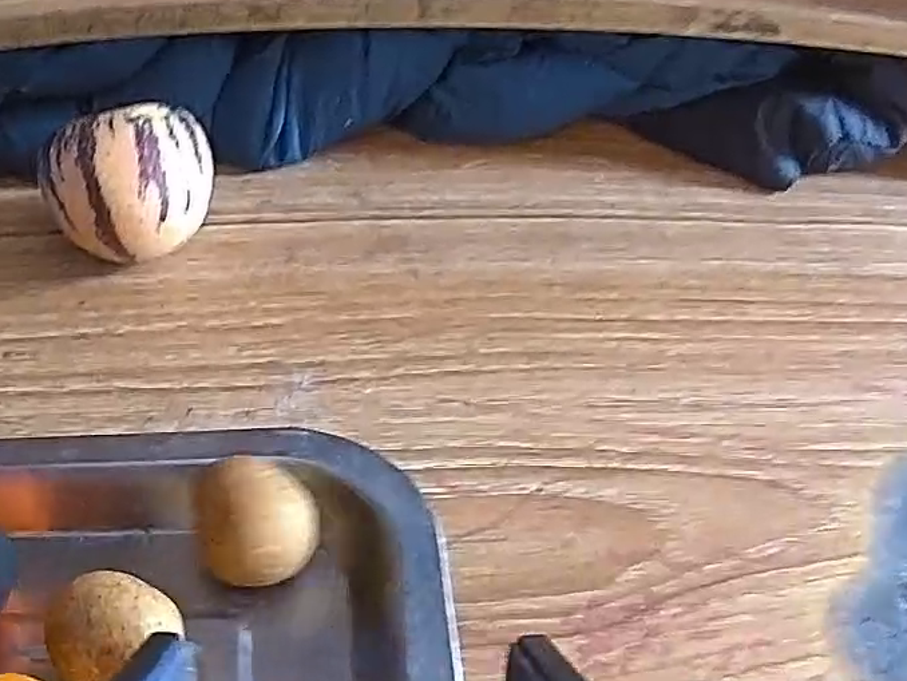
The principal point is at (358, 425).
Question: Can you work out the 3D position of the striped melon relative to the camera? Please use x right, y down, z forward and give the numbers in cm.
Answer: (-6.2, -6.6, 26.9)

